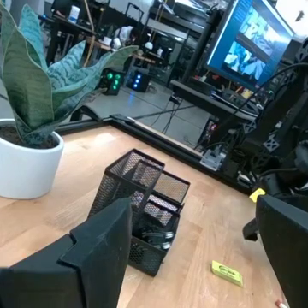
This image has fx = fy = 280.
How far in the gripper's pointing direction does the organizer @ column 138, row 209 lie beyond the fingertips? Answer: Roughly 18.4 cm.
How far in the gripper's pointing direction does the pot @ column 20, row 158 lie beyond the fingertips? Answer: Roughly 22.1 cm.
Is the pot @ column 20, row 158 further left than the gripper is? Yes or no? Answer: Yes.
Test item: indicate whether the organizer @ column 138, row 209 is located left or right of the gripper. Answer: Left.
